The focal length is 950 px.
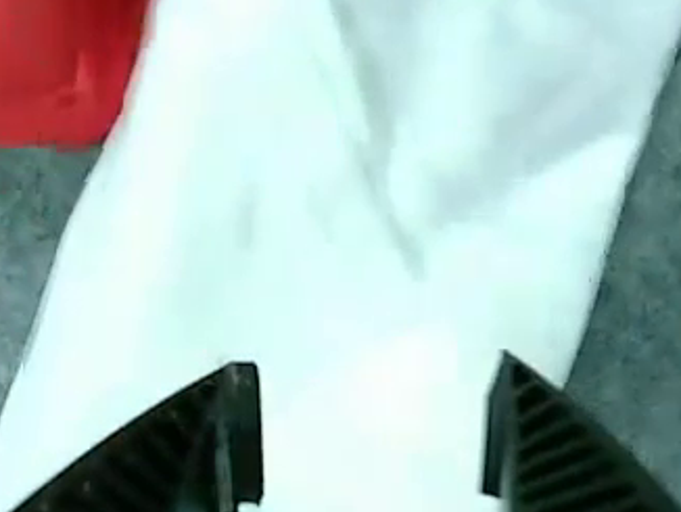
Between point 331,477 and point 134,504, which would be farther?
point 331,477

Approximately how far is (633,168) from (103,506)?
0.525ft

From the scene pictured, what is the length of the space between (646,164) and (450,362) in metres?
0.064

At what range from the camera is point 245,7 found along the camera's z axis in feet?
0.655

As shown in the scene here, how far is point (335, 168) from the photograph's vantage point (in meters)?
0.211

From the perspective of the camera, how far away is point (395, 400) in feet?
0.711

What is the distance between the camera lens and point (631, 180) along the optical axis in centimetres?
22.3

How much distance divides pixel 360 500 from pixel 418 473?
0.047ft

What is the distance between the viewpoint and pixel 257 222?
210 millimetres

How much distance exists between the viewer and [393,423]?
0.708 ft

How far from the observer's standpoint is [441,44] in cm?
20.9

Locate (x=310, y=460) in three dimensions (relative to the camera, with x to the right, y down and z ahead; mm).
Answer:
(-7, 46, 217)

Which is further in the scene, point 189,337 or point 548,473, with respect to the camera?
point 189,337

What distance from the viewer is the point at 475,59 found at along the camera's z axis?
21.1cm

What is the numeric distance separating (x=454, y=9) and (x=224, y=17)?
5.0cm

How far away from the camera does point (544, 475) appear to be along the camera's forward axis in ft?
0.351

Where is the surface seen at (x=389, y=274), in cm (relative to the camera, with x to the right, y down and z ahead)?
(1.1, 0.4, 21.8)

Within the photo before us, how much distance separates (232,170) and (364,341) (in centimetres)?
5.0

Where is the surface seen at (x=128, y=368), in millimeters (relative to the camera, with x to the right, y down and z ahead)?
(-46, 25, 206)
